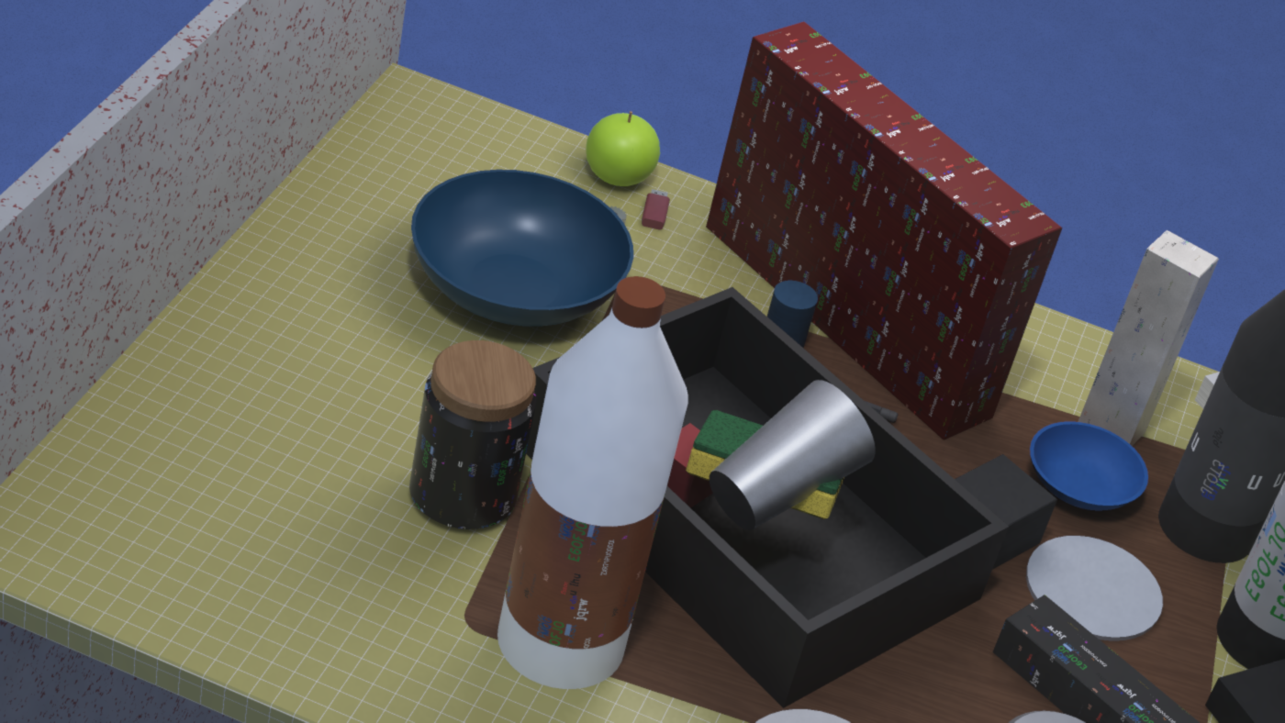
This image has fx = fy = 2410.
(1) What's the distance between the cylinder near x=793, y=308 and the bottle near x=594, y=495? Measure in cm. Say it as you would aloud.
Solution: Forty-four centimetres
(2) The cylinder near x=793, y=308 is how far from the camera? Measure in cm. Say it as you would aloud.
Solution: One hundred ninety centimetres
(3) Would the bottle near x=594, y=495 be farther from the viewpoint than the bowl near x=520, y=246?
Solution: No
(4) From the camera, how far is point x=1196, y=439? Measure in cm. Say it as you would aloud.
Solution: One hundred eighty centimetres
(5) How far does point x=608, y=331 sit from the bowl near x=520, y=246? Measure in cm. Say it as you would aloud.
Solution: Fifty-one centimetres
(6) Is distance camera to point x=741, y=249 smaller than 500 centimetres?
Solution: Yes
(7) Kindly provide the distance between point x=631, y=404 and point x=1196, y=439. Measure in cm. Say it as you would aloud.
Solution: Fifty-four centimetres
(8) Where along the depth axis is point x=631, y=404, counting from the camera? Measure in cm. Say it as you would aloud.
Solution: One hundred forty-seven centimetres
